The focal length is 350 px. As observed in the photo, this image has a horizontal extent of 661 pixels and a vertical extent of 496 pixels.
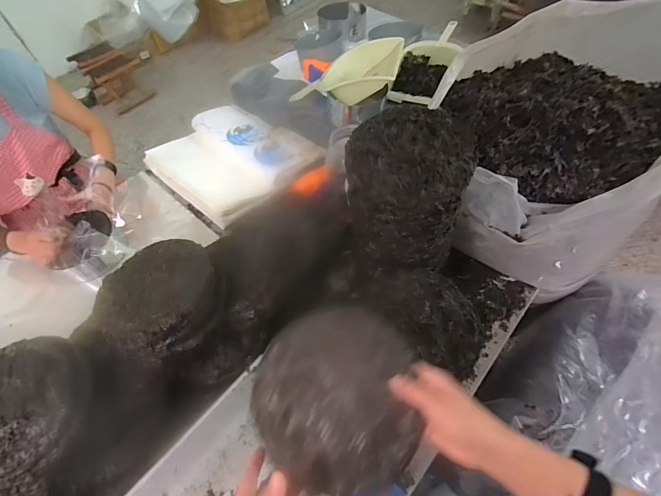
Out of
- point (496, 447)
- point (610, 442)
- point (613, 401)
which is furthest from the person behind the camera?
point (613, 401)

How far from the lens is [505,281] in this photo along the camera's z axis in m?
0.84

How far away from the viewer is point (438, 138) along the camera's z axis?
1.898ft

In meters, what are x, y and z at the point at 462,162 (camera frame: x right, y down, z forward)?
(0.206, -0.134, 0.551)

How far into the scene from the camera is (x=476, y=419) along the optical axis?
0.35m

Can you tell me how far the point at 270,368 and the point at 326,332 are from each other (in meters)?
0.08

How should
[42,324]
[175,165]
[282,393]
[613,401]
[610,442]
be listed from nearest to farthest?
[282,393] < [610,442] < [613,401] < [42,324] < [175,165]

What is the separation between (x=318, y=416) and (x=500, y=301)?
57.4 cm

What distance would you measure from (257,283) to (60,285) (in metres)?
0.77

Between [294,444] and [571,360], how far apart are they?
2.256ft

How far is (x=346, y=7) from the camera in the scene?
54.71 inches

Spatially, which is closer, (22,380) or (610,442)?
(22,380)

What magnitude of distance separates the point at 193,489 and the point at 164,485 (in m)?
0.04

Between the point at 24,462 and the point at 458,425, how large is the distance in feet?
1.91

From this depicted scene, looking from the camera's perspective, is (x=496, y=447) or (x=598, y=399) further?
(x=598, y=399)

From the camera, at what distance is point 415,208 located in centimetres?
56.5

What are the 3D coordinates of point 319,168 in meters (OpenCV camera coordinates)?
(-0.032, -0.230, 1.024)

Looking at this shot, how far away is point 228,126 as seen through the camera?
3.883 feet

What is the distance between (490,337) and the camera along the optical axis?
2.563ft

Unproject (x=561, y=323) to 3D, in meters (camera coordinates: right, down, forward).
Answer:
(0.575, 0.187, 0.874)

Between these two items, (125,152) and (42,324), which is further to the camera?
(125,152)

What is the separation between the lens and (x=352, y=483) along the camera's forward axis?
0.38 m

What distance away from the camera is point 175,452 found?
1.705 feet
